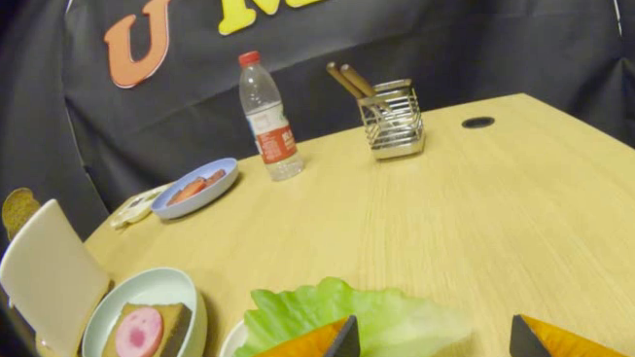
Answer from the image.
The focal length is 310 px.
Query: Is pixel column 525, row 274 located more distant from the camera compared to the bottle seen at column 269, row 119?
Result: nope
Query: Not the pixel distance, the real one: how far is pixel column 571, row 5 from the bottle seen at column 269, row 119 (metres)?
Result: 0.784 metres
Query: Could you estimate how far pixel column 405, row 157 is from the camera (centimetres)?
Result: 43.5 centimetres
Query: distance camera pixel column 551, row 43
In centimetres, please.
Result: 56.1 centimetres
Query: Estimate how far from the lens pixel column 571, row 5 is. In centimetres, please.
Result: 48.0 centimetres
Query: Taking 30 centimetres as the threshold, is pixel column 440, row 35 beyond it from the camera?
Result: yep
